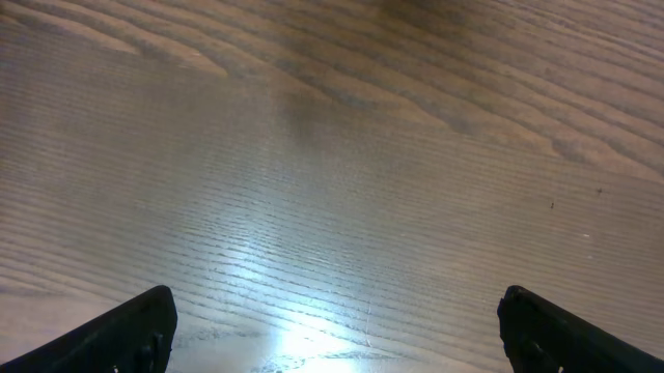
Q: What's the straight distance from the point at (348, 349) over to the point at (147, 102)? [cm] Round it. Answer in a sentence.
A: The distance from the point at (348, 349) to the point at (147, 102) is 24cm.
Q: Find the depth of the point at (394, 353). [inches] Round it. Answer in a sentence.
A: Seen from the camera, the point at (394, 353) lies at a depth of 10in.
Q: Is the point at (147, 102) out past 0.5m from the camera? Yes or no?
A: No
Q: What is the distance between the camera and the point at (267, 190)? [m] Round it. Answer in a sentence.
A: The z-distance from the camera to the point at (267, 190) is 0.25m.
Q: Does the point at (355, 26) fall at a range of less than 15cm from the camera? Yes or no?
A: No
